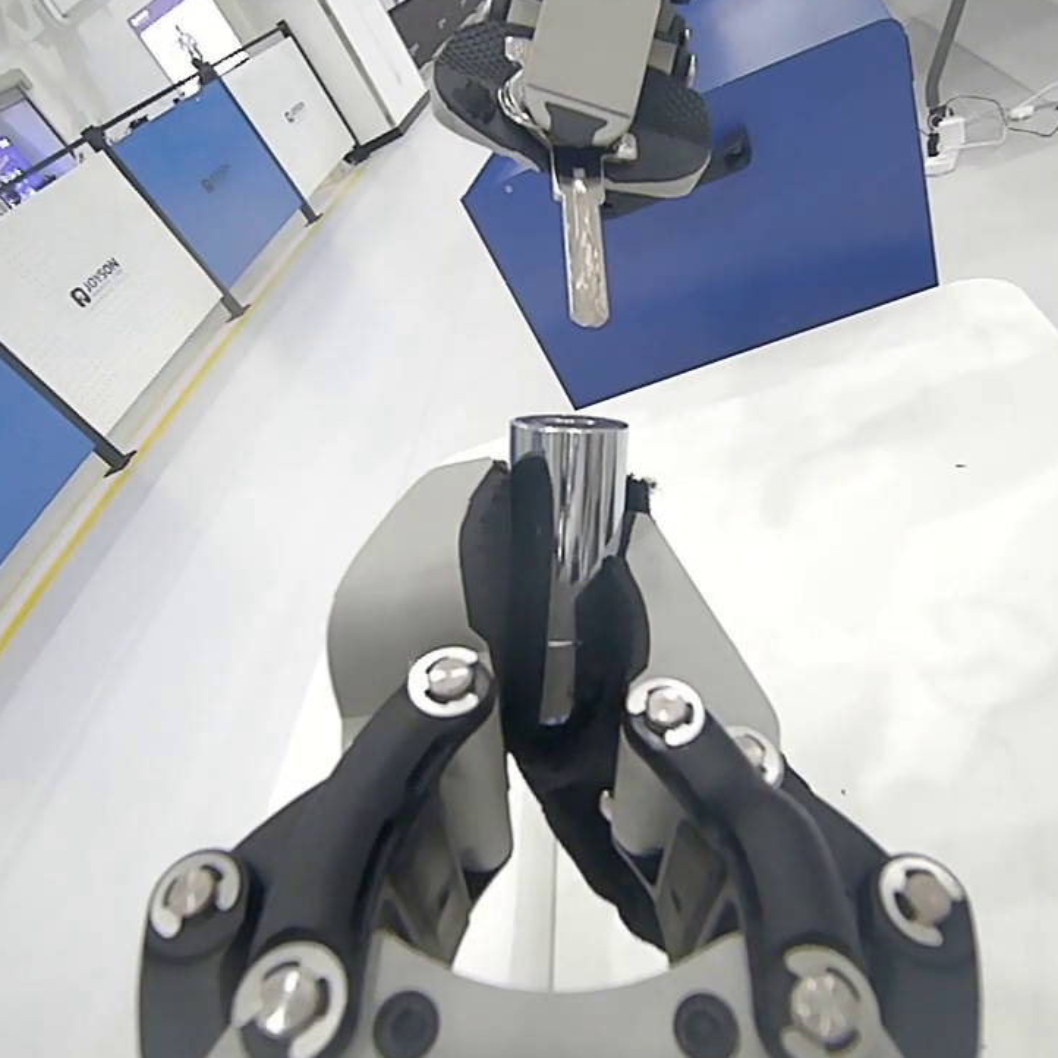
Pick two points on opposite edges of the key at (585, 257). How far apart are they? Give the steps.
Actual size ≈ 3.4 cm
Edge pixels: (576, 153), (591, 326)
Apparent size = √((591 − 576)² + (326 − 153)²) = 174 px
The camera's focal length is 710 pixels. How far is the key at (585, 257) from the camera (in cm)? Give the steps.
Distance = focal length × actual size / apparent size = 710 × 3.4 / 174 = 13.9 cm
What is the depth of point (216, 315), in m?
4.185
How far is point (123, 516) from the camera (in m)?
2.813
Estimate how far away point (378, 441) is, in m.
2.263
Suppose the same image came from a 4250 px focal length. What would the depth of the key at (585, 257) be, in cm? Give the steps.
Distance = focal length × actual size / apparent size = 4250 × 3.4 / 174 = 83.0 cm
